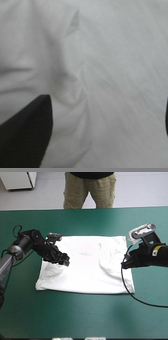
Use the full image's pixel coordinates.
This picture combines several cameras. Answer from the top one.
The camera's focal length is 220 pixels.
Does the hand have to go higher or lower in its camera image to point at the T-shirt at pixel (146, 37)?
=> up
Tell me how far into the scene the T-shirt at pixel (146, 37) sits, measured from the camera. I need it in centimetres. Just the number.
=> 18.8
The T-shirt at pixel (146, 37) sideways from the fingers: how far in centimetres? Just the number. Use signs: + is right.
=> 3.1
